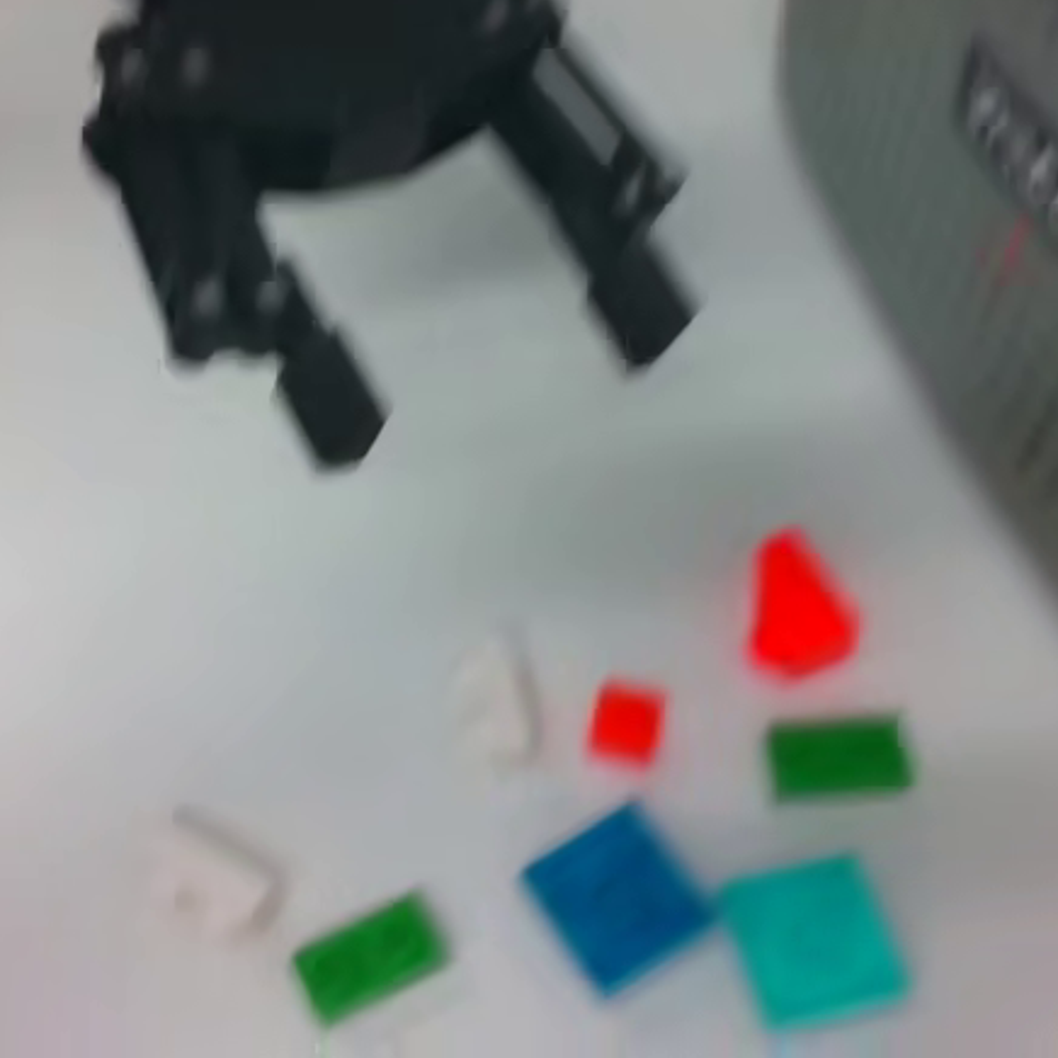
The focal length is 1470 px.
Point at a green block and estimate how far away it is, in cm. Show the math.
Pixel: (387, 950)
Endpoints: (306, 992), (436, 927)
Apparent size = √((436 - 306)² + (992 - 927)²) = 145 px
Actual size ≈ 3.0 cm
Distance = focal length · actual size / apparent size = 1470 · 3.0 / 145 = 30.4 cm
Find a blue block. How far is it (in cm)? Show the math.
Pixel: (619, 899)
Endpoints: (578, 836), (662, 961)
Apparent size = √((662 - 578)² + (961 - 836)²) = 151 px
Actual size ≈ 3.1 cm
Distance = focal length · actual size / apparent size = 1470 · 3.1 / 151 = 30.2 cm
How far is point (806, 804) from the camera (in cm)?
33.1
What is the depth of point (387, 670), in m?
0.356
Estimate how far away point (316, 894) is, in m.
0.326
